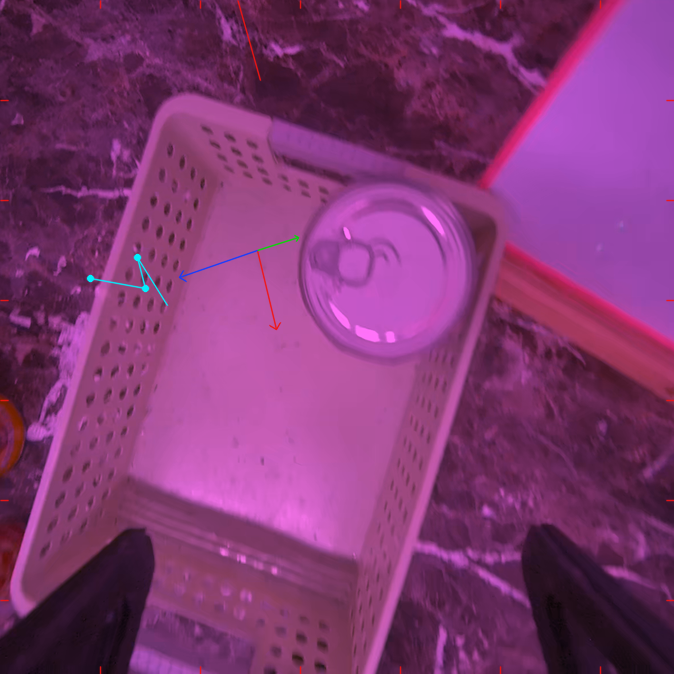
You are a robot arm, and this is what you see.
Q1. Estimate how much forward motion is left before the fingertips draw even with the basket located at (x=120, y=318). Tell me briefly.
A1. Close to 15.8 cm.

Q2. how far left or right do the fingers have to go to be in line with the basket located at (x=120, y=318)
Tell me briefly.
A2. About 13.7 cm to the left, I think.

